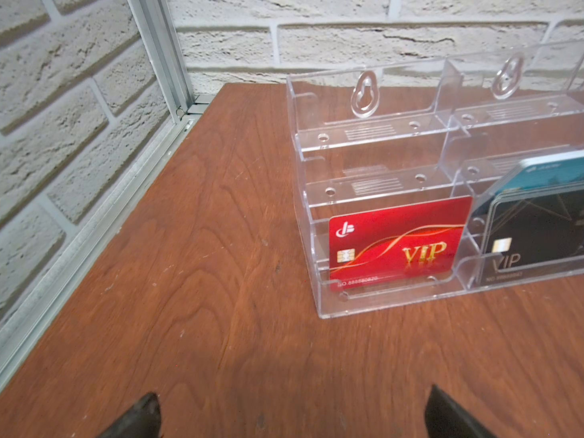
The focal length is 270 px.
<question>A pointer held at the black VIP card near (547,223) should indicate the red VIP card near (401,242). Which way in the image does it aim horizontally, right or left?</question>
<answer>left</answer>
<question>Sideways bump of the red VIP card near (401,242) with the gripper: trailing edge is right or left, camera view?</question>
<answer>left</answer>
